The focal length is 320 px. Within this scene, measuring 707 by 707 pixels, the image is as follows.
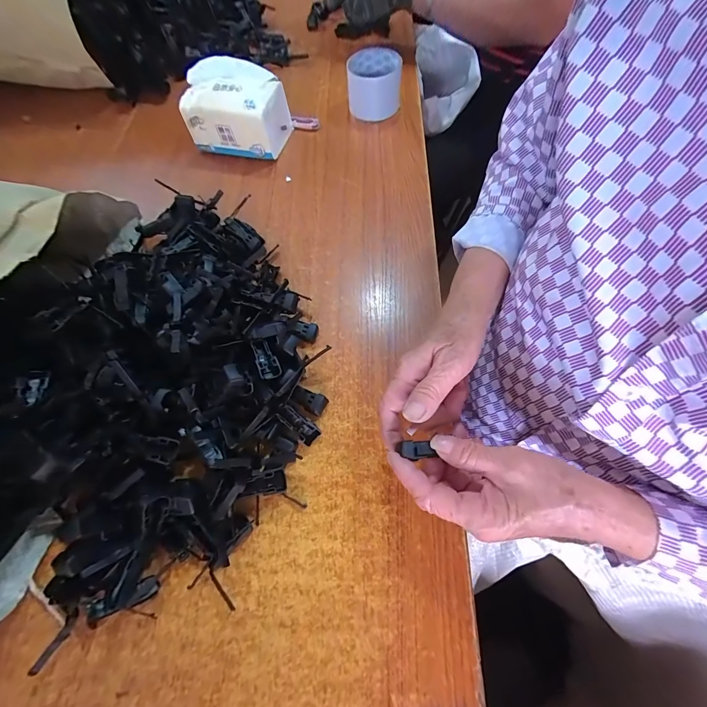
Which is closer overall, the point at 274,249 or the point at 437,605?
the point at 437,605

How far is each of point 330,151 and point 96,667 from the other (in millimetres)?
645

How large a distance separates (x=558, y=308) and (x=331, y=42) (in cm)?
71.4

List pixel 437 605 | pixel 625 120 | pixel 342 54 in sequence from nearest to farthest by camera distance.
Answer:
pixel 625 120 < pixel 437 605 < pixel 342 54

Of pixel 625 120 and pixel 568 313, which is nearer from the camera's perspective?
pixel 625 120

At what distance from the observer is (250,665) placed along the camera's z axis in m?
0.255

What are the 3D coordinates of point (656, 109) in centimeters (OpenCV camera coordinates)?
(15.9, -12.8, 17.0)

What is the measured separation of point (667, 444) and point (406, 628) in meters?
0.234

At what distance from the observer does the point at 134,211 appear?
43.3cm

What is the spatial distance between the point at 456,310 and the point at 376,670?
29.3 cm

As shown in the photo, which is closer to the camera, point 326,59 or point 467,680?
point 467,680

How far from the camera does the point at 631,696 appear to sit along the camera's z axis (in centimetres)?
43.3

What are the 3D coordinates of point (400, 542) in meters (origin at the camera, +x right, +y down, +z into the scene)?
(0.042, 0.167, 0.286)

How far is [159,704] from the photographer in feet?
0.812

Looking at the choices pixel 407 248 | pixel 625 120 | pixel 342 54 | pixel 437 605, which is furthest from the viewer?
pixel 342 54

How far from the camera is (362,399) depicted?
0.343 metres

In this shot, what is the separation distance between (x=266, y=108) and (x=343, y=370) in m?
0.382

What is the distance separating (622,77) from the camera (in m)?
0.176

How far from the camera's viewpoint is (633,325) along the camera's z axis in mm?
201

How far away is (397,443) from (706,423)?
181 millimetres

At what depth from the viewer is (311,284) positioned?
407 mm

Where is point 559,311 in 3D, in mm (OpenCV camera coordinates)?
(155, -32, 244)

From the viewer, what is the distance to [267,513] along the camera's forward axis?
301 millimetres
